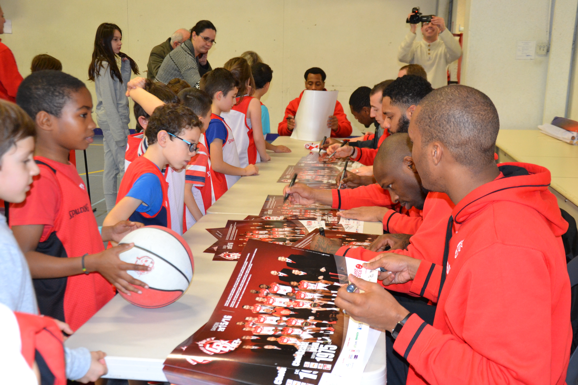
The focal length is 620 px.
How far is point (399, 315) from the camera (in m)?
1.798
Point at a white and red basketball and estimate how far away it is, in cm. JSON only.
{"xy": [160, 265], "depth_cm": 188.7}
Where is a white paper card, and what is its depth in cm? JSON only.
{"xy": [314, 115], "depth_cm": 421.0}
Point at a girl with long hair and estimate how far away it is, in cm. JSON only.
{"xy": [111, 102], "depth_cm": 425.9}
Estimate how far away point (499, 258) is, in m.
1.681
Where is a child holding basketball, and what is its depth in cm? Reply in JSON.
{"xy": [67, 209], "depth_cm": 207.4}
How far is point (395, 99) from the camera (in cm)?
285.2
